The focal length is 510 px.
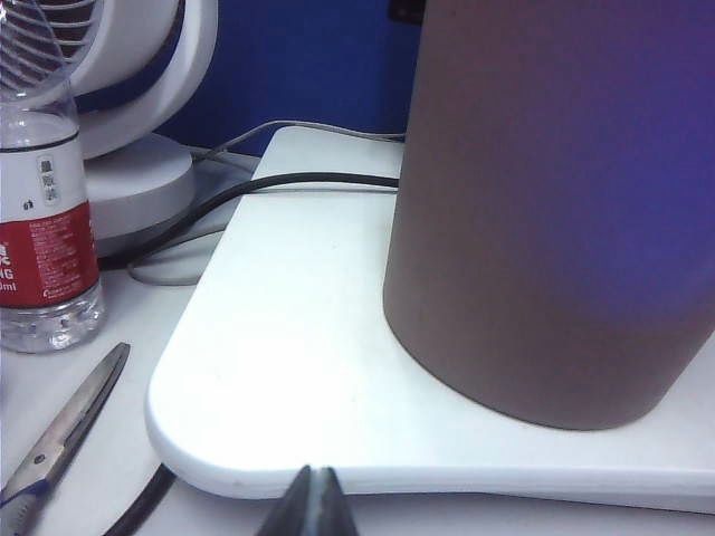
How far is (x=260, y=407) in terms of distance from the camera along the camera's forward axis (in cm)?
22.5

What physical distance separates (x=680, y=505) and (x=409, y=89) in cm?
46.8

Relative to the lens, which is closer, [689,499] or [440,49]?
[440,49]

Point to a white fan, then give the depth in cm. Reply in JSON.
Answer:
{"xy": [133, 124], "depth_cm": 38.9}

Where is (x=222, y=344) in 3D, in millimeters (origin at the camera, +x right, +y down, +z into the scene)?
(-72, 38, 255)

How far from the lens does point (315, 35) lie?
0.550 meters

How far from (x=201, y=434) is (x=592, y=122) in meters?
0.188

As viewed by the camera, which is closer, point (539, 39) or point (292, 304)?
point (539, 39)

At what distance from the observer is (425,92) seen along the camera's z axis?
0.212 meters

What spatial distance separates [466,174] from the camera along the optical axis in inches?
7.92

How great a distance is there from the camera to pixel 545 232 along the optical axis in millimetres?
191

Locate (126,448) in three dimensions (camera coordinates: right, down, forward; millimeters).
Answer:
(-123, 92, 262)

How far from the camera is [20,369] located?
29.6 cm

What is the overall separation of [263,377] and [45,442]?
4.57 inches

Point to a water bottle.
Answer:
(39, 223)

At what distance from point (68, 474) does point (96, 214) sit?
17.9cm

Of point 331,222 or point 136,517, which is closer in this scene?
point 136,517

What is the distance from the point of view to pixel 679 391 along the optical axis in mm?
281

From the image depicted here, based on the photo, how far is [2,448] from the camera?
0.249m
